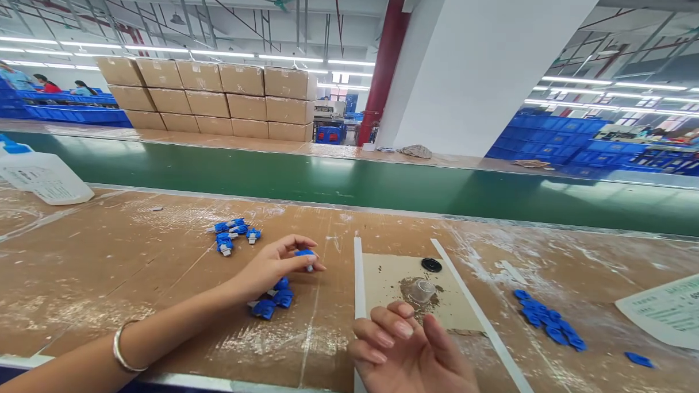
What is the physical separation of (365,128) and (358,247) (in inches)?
74.24

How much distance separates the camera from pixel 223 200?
483 mm

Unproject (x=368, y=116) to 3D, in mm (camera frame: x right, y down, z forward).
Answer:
(181, -1049, 1846)

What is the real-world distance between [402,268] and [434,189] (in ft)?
4.607

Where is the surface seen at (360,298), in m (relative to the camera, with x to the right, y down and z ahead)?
(0.016, 0.208, 0.287)

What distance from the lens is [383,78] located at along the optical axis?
5.516ft

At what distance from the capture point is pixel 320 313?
0.843ft

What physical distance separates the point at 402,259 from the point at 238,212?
0.405 metres

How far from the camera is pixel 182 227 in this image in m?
0.368

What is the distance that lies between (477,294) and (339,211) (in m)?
0.337

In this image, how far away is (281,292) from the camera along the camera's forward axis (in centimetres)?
25.7

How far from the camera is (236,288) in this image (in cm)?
19.4

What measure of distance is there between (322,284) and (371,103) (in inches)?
78.95

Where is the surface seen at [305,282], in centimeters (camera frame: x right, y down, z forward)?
(-7.4, 18.8, 29.6)

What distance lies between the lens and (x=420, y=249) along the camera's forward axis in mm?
412

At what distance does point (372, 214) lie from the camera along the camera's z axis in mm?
516

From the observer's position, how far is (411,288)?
315mm
